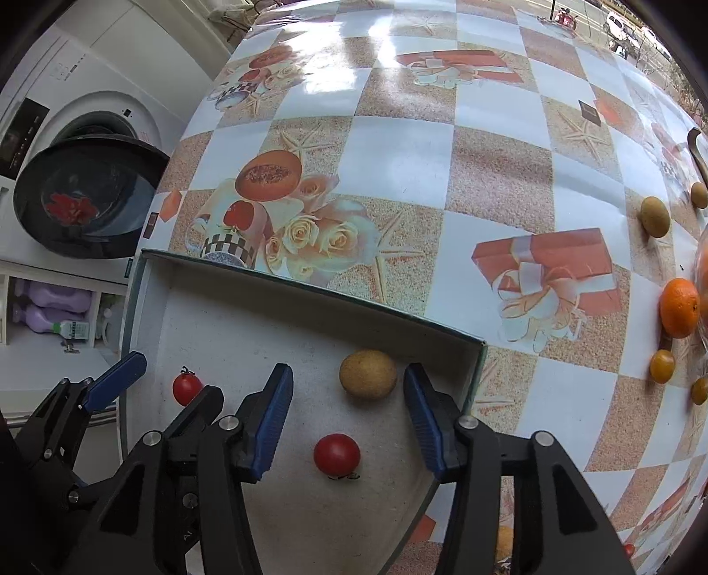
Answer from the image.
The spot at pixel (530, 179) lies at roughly 12 cm from the camera.
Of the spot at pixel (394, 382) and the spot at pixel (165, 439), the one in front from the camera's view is the spot at pixel (165, 439).
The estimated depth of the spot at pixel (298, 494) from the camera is 13 cm.
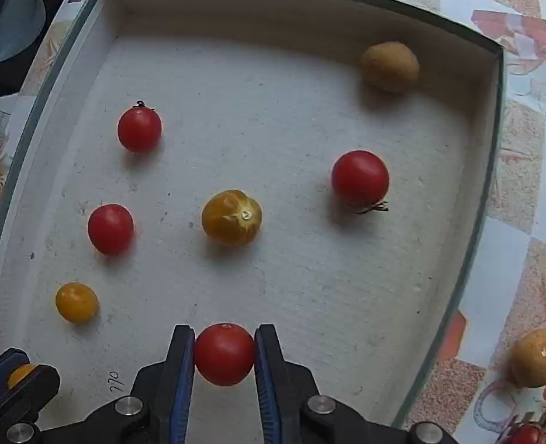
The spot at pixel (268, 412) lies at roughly 8 cm from the camera.
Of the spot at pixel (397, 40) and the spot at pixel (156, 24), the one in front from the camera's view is the spot at pixel (397, 40).
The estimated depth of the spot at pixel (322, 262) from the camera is 15 cm.
